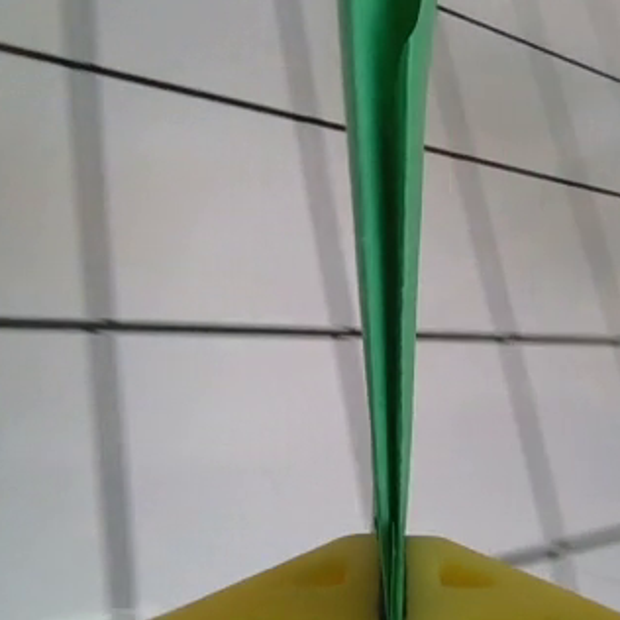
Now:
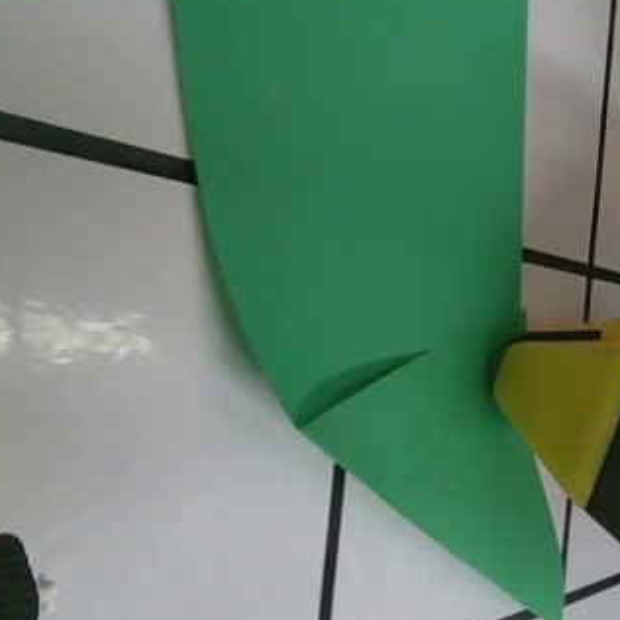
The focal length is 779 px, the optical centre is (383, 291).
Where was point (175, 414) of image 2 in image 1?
out of view
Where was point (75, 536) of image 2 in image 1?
out of view
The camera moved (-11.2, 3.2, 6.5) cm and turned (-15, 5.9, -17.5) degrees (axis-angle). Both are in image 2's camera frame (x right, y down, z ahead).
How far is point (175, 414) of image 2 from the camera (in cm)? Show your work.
In image 1: out of view, so can't triangulate
Estimated depth ≈ 13.1 cm
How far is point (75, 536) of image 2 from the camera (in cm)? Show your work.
In image 1: out of view, so can't triangulate
Estimated depth ≈ 11.9 cm
